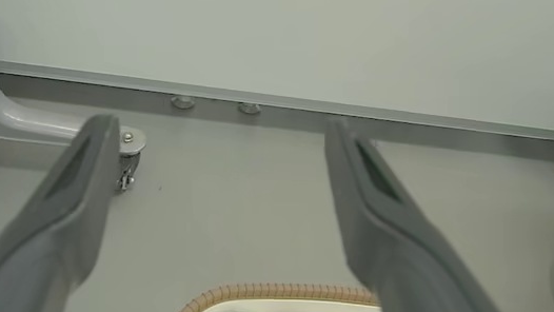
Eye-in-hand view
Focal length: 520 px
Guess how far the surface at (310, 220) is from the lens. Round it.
72 cm.
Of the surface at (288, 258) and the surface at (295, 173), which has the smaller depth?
The surface at (288, 258).
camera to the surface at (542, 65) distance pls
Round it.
77 cm.
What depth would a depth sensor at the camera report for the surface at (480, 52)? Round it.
75 cm.
